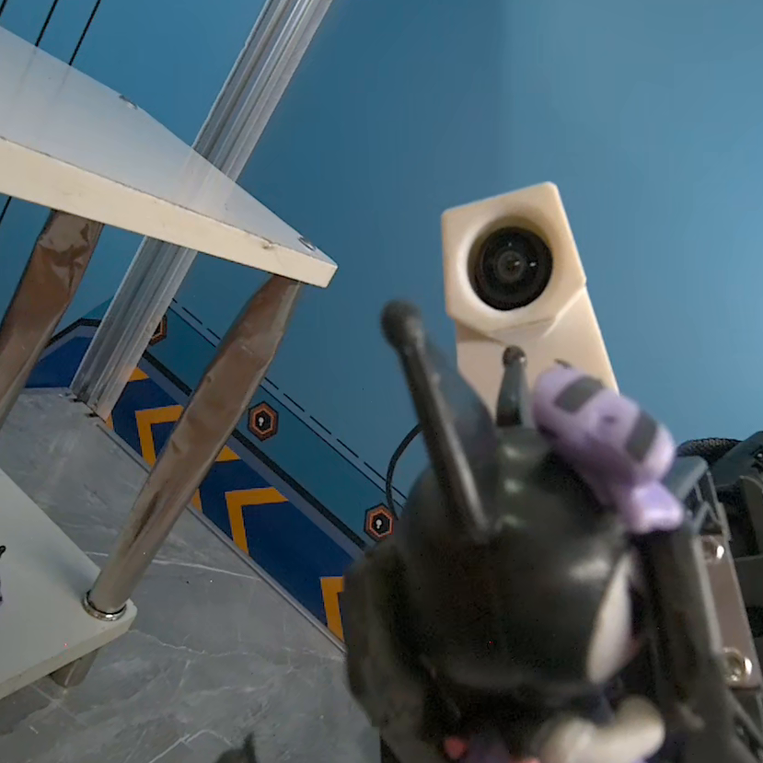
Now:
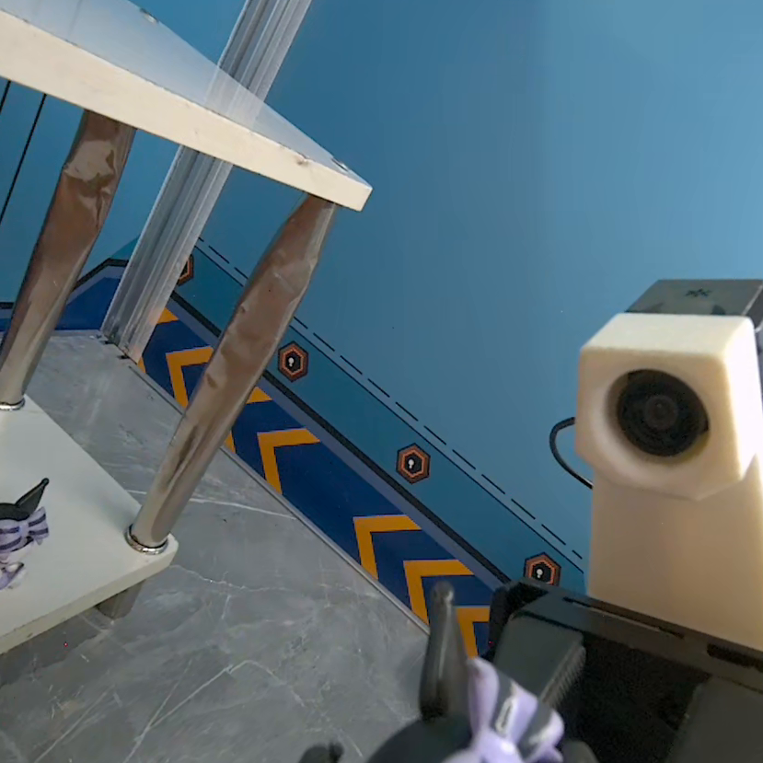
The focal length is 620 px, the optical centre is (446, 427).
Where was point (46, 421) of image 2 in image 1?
[7, 483]
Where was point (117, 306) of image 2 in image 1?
[88, 364]
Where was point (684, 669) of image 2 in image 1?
moved
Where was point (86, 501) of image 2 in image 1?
[43, 566]
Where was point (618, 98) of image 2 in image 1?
[577, 178]
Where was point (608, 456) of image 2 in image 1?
moved
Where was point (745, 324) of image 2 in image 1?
moved
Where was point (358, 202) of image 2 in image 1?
[323, 280]
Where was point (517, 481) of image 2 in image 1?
hidden
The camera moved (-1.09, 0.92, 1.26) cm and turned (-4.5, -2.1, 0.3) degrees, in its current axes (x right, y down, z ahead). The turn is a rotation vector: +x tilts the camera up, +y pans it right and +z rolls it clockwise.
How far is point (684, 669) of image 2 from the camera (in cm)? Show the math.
In image 1: it moved, so can't triangulate
Depth ≈ 13.6 cm
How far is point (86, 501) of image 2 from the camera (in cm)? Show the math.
In image 1: (43, 566)
Lens distortion: small, but non-square pixels can throw off triangulation
Depth ≈ 44.7 cm
